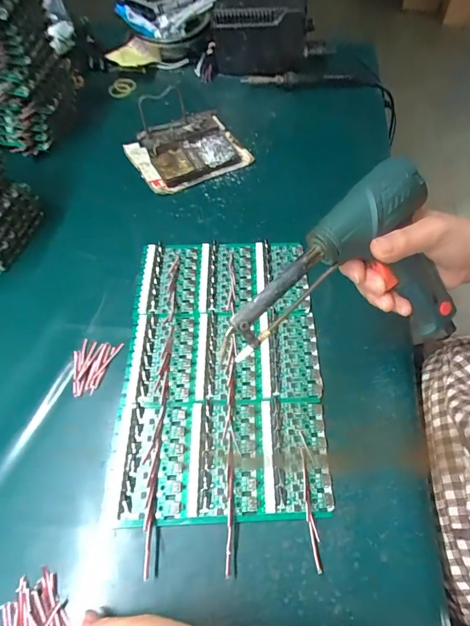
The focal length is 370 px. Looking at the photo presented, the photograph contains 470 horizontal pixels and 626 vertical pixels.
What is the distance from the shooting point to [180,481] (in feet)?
1.008

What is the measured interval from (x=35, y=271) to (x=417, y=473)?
45.4cm

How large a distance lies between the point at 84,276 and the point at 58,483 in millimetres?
230

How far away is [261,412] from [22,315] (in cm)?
27.6

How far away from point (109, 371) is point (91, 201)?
249mm

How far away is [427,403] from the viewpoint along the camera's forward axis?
0.360 metres

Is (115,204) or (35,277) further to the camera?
(115,204)

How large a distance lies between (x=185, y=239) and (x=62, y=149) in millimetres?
258

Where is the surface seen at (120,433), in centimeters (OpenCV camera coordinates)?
(-10.3, 11.0, 33.5)

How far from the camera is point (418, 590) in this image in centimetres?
24.8

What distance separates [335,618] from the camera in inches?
9.46

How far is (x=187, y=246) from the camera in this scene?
0.467 meters

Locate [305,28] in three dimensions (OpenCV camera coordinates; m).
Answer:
(0.115, -0.441, 0.637)

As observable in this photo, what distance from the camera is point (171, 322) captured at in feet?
1.323

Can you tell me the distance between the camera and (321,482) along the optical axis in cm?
29.8

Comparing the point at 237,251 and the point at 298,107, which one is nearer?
the point at 237,251

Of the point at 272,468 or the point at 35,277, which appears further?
the point at 35,277

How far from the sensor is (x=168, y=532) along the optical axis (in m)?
0.284

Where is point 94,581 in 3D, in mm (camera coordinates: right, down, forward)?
(-106, 204, 270)

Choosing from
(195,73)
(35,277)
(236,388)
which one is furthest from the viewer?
(195,73)

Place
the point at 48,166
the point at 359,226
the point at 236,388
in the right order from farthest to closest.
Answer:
1. the point at 48,166
2. the point at 236,388
3. the point at 359,226

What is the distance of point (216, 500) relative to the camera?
0.295m

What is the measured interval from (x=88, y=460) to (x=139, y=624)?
5.82 inches
